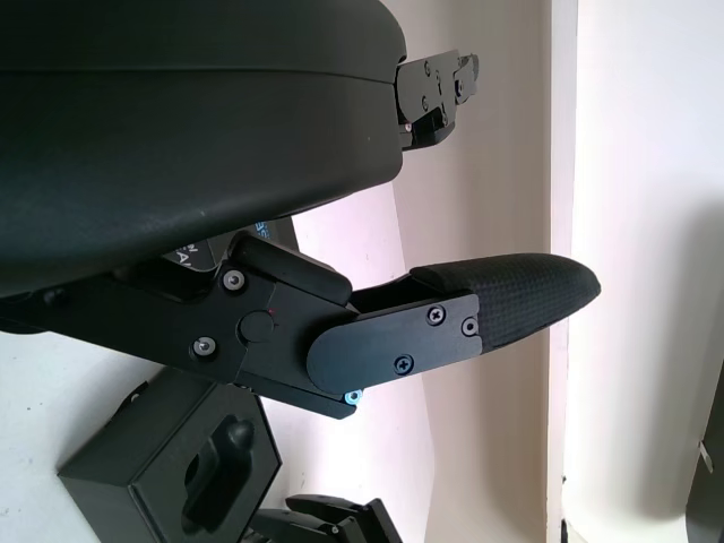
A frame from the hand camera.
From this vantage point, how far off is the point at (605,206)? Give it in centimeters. 48.3 centimeters
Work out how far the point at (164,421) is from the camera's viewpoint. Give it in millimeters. 164 millimeters
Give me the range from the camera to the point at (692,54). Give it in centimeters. 40.6 centimeters
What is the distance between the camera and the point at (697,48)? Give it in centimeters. 40.3 centimeters
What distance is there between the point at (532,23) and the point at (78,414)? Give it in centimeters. 46.6 centimeters
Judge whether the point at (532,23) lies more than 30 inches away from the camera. no
